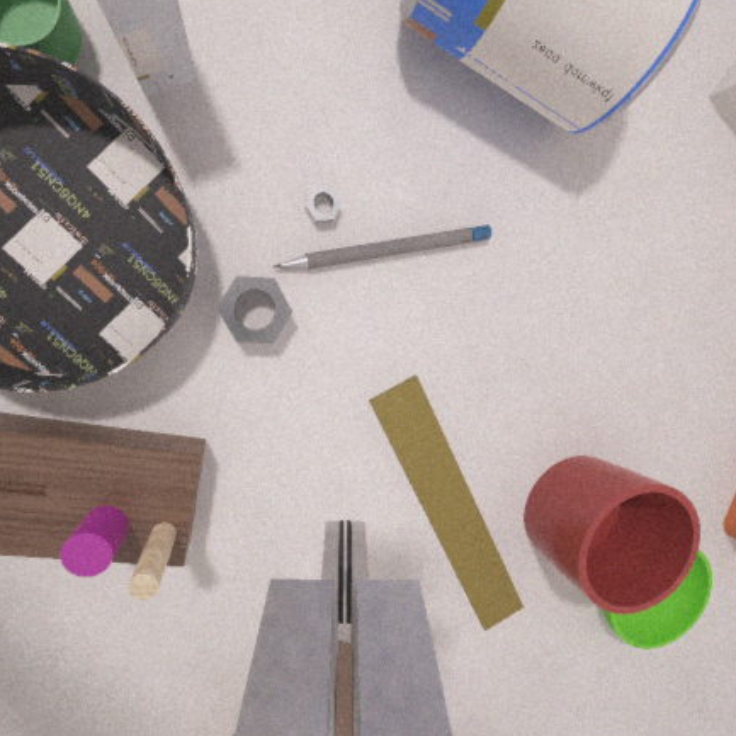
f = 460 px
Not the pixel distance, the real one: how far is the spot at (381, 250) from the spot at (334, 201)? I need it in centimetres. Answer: 3.5 cm
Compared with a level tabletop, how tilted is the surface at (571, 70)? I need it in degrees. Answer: 62 degrees
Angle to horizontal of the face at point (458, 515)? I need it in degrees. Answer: 0 degrees
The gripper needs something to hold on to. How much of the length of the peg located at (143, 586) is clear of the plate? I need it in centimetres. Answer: 4.5 cm
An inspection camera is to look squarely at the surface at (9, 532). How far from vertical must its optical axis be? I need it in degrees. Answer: 0 degrees
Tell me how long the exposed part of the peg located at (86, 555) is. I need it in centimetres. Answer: 2.8 cm
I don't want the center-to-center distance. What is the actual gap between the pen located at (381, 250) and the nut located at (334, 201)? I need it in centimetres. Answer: 1.4 cm
